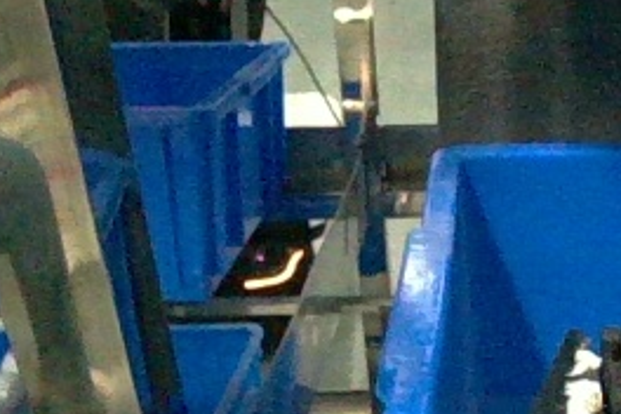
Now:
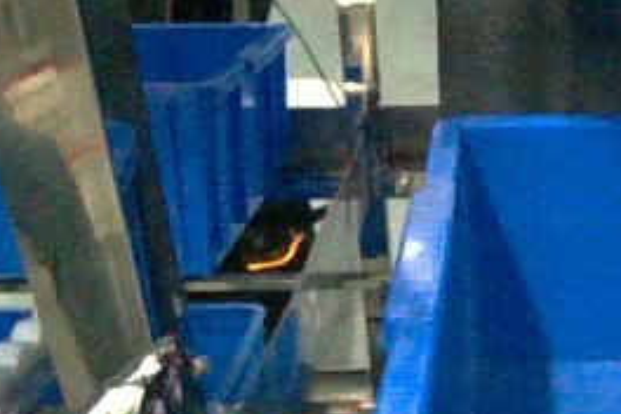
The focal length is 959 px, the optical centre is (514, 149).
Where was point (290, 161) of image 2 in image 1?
[288, 181]
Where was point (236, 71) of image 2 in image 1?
[232, 93]
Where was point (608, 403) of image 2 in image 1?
out of view
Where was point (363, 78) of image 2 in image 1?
[361, 96]
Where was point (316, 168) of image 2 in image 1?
[314, 187]
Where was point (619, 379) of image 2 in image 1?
out of view
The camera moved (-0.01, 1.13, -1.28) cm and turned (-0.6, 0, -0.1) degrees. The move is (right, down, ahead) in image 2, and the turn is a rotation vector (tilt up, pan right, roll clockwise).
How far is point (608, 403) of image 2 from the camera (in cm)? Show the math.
Match in image 1: out of view, so can't triangulate
Estimated depth ≈ 57.4 cm
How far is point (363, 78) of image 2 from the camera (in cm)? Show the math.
Match in image 1: (361, 96)
Lens distortion: small
Corrected for the turn = (361, 96) rotated by (0.6, 0, 0.1) degrees = (361, 86)
Shift in y = 86 − 78 = 8 px, too small to triangulate
Estimated depth ≈ 105.3 cm
